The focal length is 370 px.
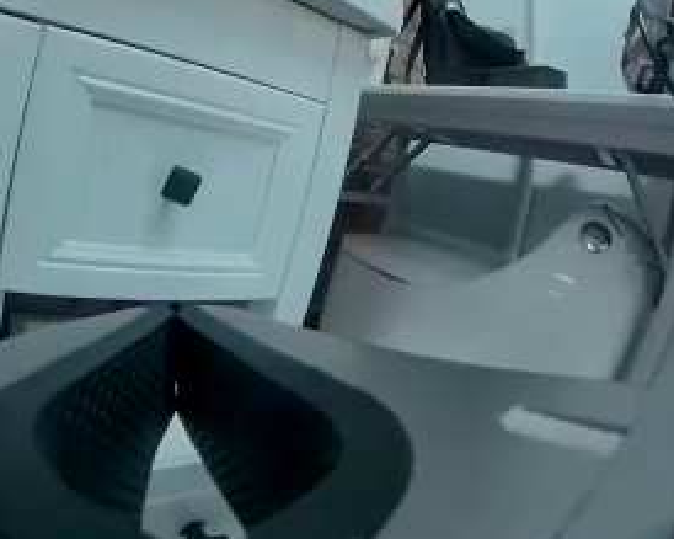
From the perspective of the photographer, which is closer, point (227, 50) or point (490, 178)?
point (227, 50)

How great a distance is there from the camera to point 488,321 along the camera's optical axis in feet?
2.17

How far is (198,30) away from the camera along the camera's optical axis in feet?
0.82

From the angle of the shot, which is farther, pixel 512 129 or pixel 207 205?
pixel 512 129

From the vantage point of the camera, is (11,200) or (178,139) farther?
(178,139)

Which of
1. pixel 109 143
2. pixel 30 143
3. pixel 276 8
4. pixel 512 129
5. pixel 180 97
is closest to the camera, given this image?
pixel 30 143

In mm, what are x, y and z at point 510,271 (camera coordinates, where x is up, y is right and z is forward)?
(-14, 274, 640)

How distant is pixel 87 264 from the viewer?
264mm

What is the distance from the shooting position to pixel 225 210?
34.2 centimetres

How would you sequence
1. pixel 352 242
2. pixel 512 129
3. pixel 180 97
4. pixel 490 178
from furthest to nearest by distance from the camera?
pixel 490 178 > pixel 352 242 > pixel 512 129 > pixel 180 97

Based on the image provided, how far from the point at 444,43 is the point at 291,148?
624 millimetres

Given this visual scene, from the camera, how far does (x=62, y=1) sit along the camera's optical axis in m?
0.17

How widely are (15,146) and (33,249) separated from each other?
86 millimetres

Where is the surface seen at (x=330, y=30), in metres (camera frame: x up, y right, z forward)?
(0.244, 0.010, 0.350)

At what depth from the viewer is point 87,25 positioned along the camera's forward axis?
187 mm

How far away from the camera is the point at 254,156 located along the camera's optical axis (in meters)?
0.34

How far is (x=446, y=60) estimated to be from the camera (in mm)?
784

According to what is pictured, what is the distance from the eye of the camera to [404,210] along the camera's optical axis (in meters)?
1.38

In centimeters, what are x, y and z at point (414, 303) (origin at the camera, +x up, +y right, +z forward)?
(-6.3, 13.8, 73.8)

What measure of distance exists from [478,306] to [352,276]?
0.28 meters

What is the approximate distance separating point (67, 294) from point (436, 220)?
1203 millimetres

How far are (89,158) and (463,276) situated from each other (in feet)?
2.26

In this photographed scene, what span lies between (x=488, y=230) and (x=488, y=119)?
64.1 cm
